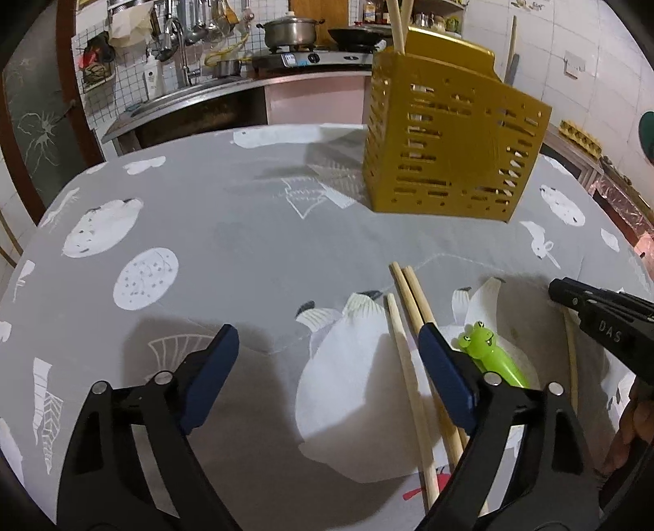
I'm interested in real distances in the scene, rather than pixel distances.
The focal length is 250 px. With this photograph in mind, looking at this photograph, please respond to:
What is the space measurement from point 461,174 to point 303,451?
21.7cm

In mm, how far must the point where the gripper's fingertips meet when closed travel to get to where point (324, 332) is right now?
7

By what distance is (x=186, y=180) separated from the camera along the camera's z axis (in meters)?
0.237

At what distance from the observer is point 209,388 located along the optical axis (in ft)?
0.244

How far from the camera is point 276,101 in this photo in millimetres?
839

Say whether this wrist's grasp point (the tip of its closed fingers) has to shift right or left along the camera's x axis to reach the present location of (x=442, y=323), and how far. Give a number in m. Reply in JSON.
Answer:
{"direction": "right", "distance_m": 0.070}

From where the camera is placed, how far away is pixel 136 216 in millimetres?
199

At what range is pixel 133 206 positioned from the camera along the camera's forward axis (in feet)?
0.689

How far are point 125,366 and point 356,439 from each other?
0.140m

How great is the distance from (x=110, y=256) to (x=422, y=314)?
0.253 metres

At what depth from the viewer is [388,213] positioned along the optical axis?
0.677ft

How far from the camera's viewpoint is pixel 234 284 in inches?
6.07

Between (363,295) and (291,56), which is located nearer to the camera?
(363,295)

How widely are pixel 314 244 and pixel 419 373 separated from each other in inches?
4.30

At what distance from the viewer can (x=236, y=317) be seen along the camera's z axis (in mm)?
139

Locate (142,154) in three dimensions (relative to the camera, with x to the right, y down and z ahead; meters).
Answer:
(-0.297, -0.171, 0.300)

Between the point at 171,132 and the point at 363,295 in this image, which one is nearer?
the point at 363,295

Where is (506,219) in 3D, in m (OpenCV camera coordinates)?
(0.183, -0.041, 0.208)

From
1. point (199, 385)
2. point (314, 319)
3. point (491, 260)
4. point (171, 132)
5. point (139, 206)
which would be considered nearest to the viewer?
point (199, 385)

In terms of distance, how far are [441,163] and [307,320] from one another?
151 mm

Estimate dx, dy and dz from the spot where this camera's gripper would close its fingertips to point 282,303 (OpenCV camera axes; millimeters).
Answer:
(-26, -9, 17)

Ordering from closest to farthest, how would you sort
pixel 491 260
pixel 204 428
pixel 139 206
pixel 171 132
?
pixel 204 428 → pixel 491 260 → pixel 139 206 → pixel 171 132

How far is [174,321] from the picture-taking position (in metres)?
0.134

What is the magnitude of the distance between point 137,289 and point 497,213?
31.7cm

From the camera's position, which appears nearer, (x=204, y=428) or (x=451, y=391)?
(x=451, y=391)

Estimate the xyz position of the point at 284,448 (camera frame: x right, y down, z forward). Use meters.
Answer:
(-0.020, 0.088, 0.093)

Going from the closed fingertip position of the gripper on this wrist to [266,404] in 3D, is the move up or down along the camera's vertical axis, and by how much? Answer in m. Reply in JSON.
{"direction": "down", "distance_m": 0.037}
